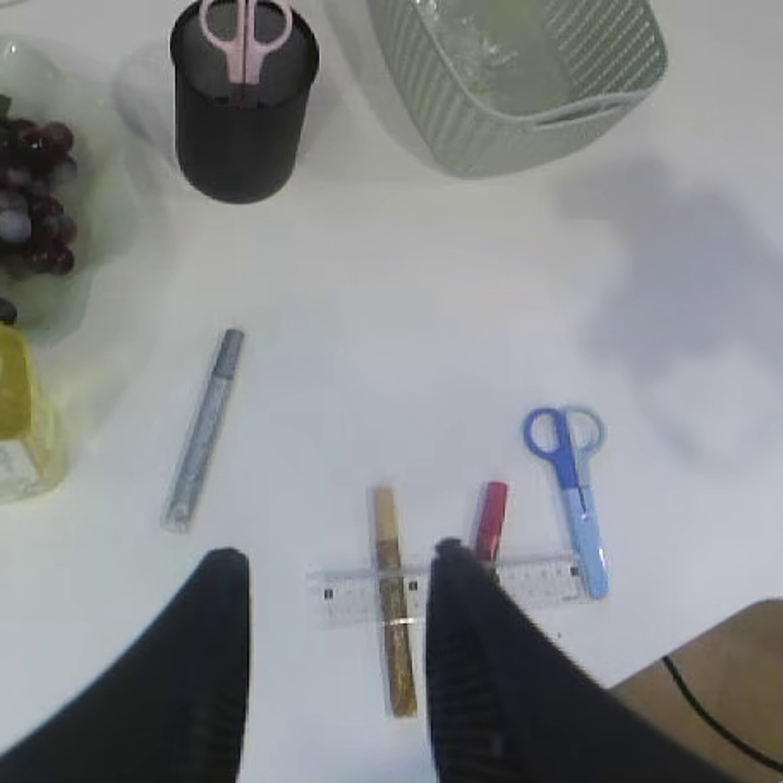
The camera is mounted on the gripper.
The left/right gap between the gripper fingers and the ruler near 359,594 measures 1.5 cm to the right.
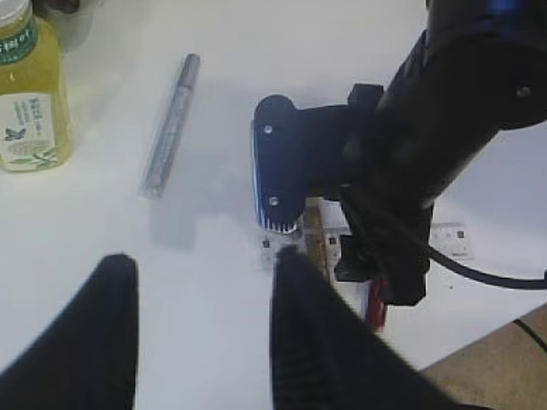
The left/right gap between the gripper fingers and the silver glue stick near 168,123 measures 2.5 cm to the left.
